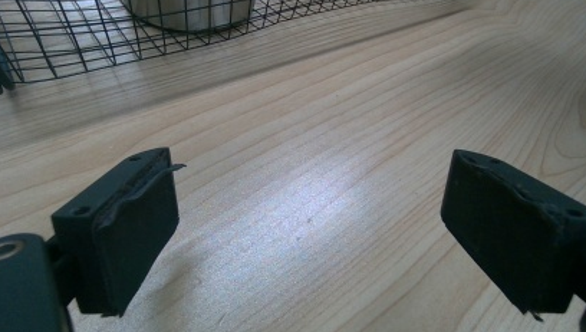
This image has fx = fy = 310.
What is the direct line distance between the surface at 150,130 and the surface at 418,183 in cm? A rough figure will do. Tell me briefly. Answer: I'd say 13 cm.
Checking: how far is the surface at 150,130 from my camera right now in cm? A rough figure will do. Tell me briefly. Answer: Roughly 14 cm.
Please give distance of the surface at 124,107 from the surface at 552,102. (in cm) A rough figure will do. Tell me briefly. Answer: Close to 27 cm.
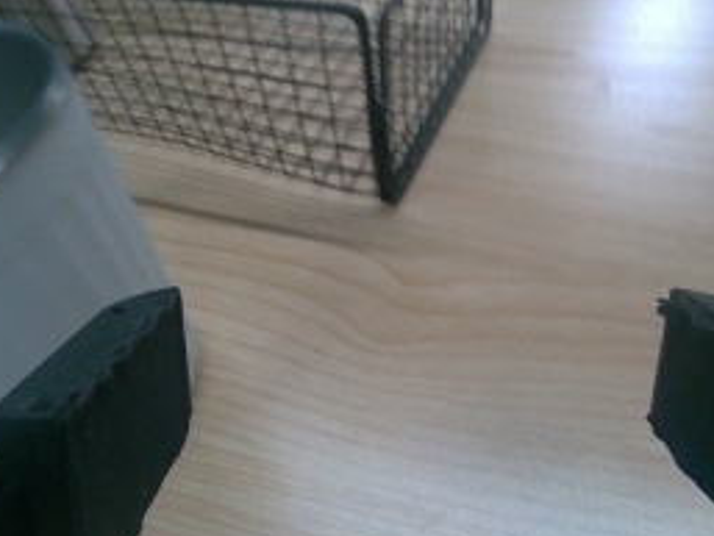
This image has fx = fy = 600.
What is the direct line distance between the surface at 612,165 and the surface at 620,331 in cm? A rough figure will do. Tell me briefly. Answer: I'd say 8 cm.
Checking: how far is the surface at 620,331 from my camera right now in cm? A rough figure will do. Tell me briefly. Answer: Roughly 19 cm.
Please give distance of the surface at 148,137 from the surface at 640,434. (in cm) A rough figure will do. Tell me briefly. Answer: Close to 24 cm.
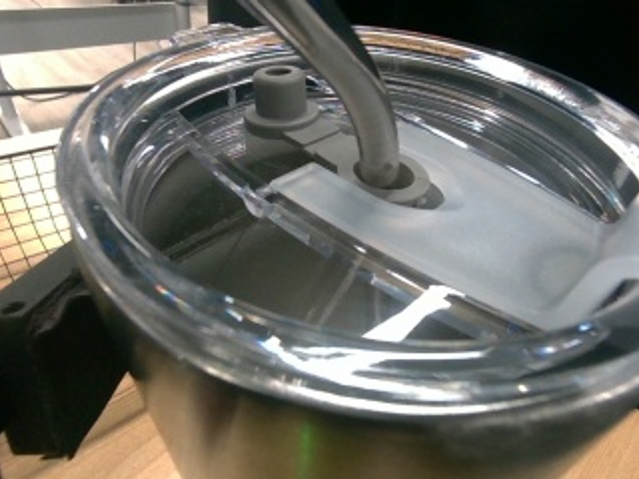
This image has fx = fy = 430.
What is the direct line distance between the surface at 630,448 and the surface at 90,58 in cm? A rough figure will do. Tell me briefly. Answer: I'd say 264 cm.
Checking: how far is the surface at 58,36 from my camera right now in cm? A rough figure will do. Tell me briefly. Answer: Roughly 161 cm.
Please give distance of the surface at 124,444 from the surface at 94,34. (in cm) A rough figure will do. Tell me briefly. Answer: Close to 189 cm.
